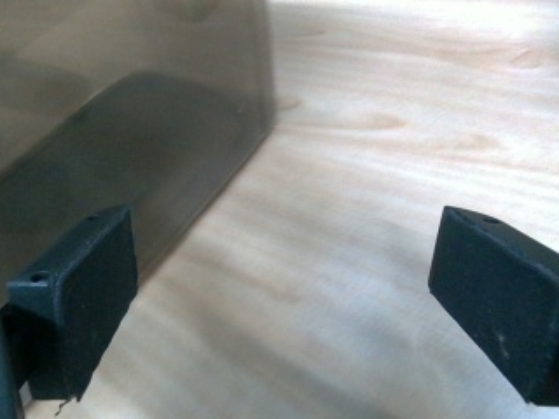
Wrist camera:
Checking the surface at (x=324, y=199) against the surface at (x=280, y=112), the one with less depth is the surface at (x=324, y=199).
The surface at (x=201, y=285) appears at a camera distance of 14 centimetres.
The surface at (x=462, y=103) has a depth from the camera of 17 centimetres.
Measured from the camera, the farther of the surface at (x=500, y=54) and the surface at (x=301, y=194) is the surface at (x=500, y=54).
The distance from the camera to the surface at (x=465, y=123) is 17 centimetres.
